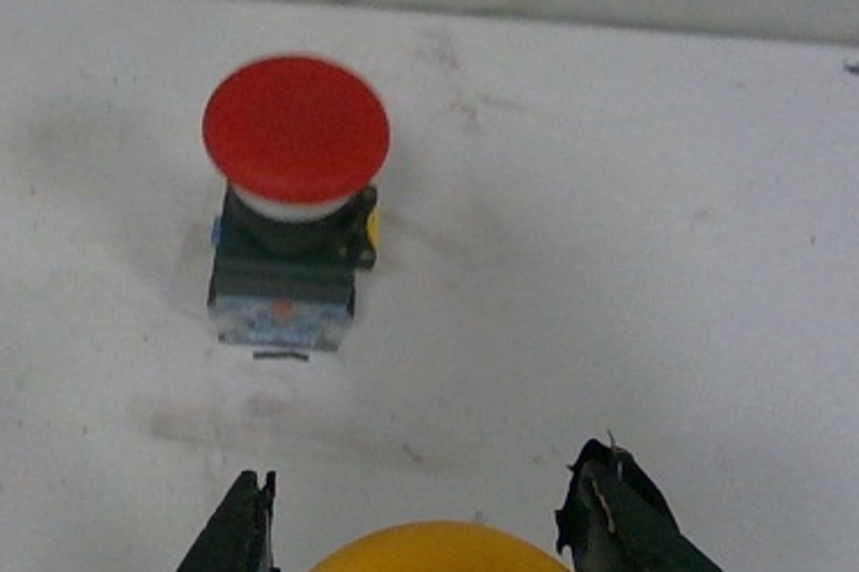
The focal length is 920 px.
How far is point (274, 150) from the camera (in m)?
0.185
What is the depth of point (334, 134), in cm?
18.7
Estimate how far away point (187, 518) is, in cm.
22.0
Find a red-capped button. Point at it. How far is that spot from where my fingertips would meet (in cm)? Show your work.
Where the fingertips would meet: at (381, 485), depth ≈ 10.0 cm
Red-capped button: at (295, 129), depth ≈ 18.8 cm
Forward = object depth - fingertip depth = 18.8 - 10.0 = 8.8 cm
Right of the fingertips ≈ -1.1 cm
Down from the fingertips ≈ -5.3 cm
Distance = √(forward² + right² + down²) = √(8.8² + (-1.1)² + (-5.3)²) = 10.3 cm
